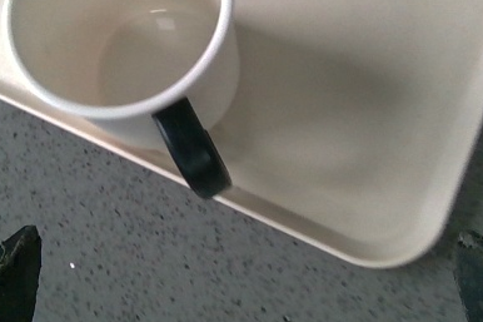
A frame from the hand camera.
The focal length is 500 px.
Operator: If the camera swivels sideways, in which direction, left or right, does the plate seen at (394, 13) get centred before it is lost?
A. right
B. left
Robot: A
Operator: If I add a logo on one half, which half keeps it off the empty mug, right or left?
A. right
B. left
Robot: A
